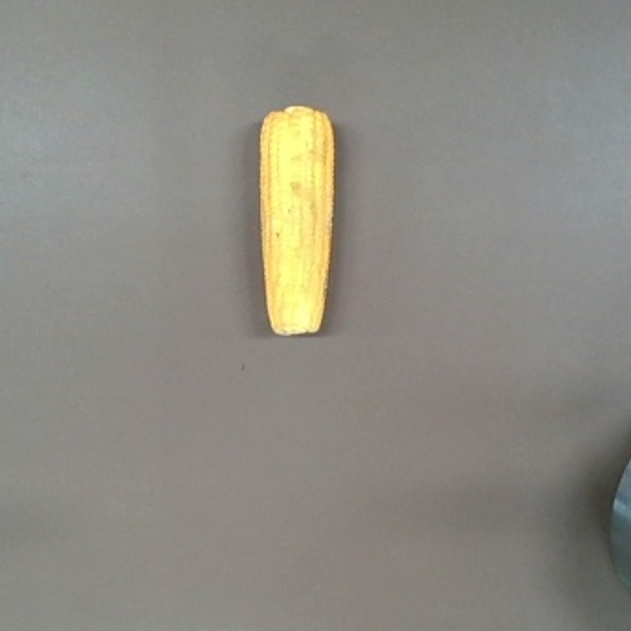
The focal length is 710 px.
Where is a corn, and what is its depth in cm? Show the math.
Position in the image: (298, 132)
Edge pixels: (297, 107), (297, 332)
Size in pixels = 332 − 107 = 225 px
Physical size ≈ 15.2 cm
Distance = focal length × physical size ÷ size in pixels = 710 × 15.2 ÷ 225 = 48.0 cm
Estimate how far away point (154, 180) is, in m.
0.521
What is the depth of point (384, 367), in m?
0.556
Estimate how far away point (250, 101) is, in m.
0.508
